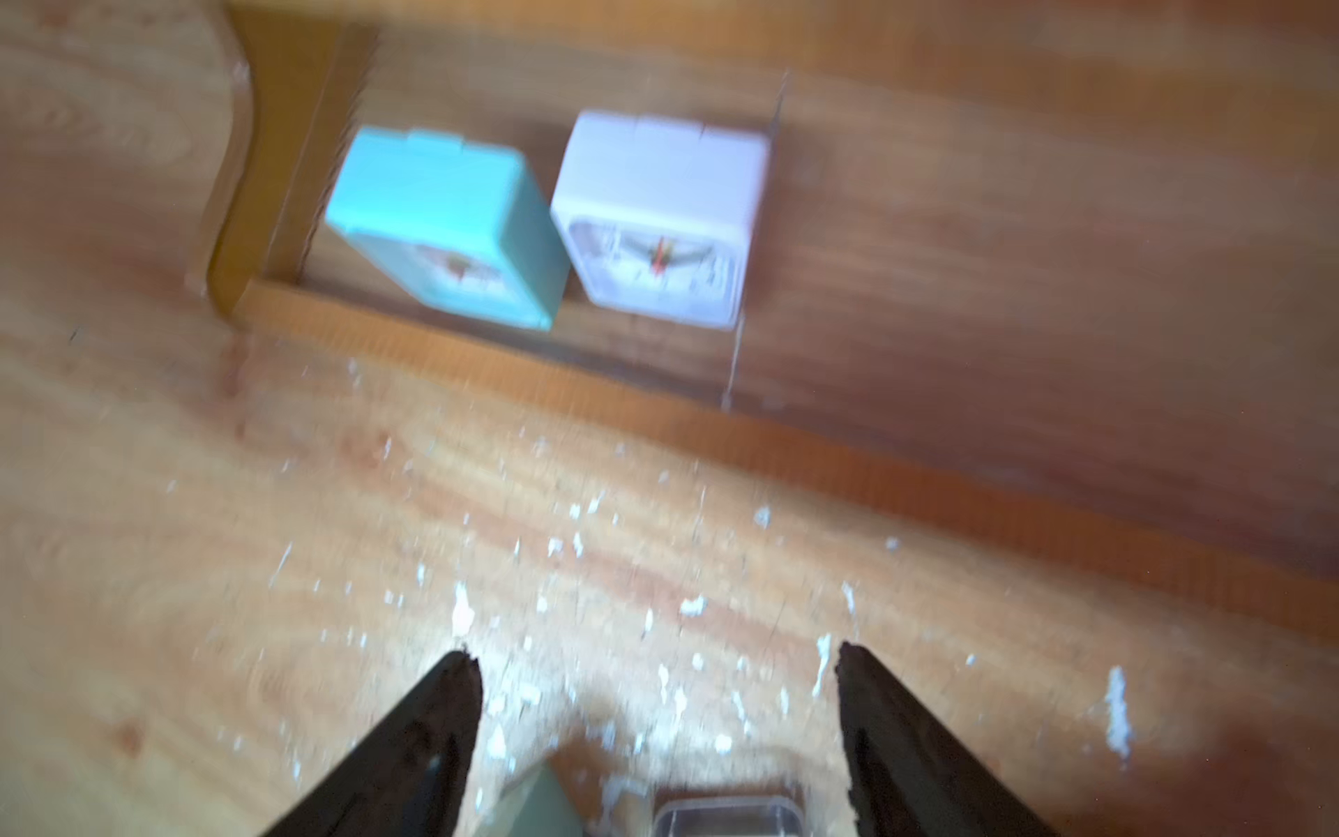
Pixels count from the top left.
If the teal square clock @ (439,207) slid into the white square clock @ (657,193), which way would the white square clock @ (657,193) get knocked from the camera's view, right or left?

Right

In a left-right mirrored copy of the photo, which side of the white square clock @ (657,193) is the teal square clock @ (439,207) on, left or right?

Right

